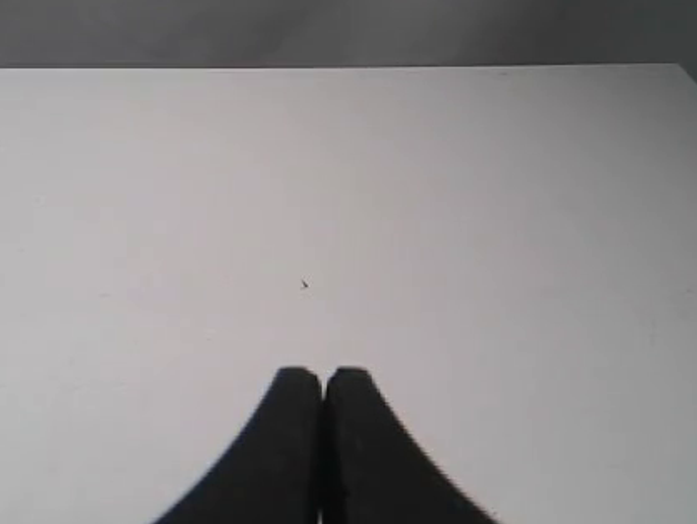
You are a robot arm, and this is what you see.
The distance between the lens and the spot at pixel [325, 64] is 88.8 centimeters.
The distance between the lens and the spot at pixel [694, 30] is 88.3 centimeters.
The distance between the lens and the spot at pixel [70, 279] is 43.4 centimeters.
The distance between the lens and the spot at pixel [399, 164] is 53.7 centimeters.
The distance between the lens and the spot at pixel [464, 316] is 41.7 centimeters.
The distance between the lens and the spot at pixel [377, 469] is 8.7 centimeters.
